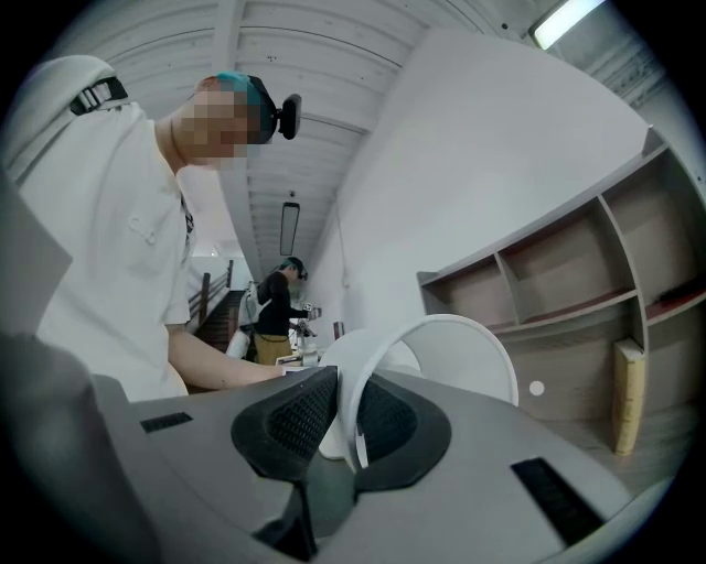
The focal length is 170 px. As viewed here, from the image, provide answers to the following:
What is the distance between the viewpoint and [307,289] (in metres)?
4.065

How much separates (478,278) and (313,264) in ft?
10.635

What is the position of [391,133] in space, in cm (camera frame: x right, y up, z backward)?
(30.9, 120.6, -107.7)

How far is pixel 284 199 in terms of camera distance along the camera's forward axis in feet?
7.299

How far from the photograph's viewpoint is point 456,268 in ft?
1.714

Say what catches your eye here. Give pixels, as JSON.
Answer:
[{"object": "shade", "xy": [441, 329]}]

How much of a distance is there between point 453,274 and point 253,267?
394.8cm

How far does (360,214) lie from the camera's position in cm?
157.2

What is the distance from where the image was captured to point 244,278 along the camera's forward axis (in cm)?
423.1

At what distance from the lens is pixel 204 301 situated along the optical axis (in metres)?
3.260

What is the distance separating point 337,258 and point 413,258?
52.95 inches

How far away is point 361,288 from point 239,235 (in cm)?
236.2

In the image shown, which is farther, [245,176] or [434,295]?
[245,176]

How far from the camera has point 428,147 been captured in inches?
29.91

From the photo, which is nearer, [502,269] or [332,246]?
[502,269]

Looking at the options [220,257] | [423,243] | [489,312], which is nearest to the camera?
[489,312]

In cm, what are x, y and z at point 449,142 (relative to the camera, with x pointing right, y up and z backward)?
(48.7, 70.5, -62.7)

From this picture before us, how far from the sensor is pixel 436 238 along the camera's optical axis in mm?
768
